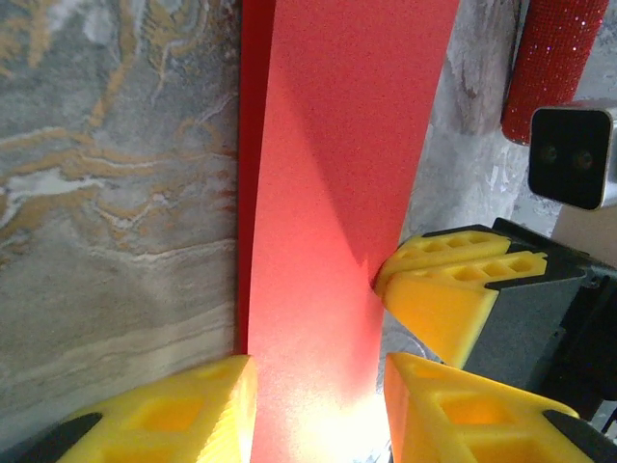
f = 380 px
Operator: Is the point at <480, 15> at a shallower depth than the red strip near <337, 174>? (Y/N)
Robot: N
Operator: What depth would a depth sensor at the camera report for the point at <182, 79>? No need to be exact. Spell it out.
Robot: six centimetres
Operator: Which is nearer to the camera, would you say: the point at <524, 167> or the point at <100, 349>?
Robot: the point at <100, 349>
